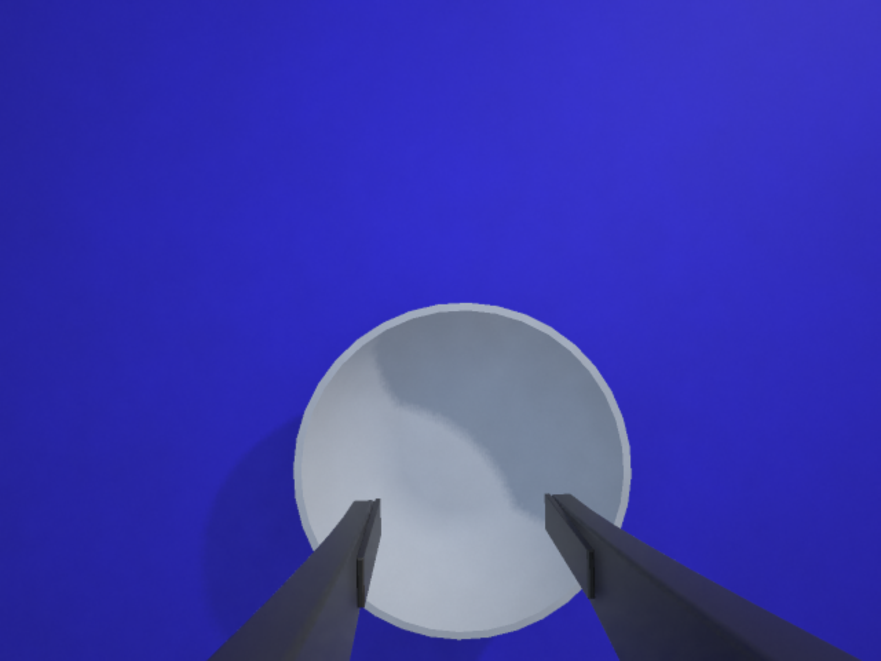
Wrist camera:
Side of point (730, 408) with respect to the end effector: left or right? From what I can see, right.
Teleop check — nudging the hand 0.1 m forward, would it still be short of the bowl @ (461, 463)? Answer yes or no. No.
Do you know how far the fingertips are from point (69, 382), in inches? Roughly 7.7 in.
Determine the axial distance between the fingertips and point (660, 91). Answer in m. 0.069 m in the pointing direction.
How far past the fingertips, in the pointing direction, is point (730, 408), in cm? I'd say 7.3 cm.
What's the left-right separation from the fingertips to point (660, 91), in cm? I'd say 9.9 cm right.
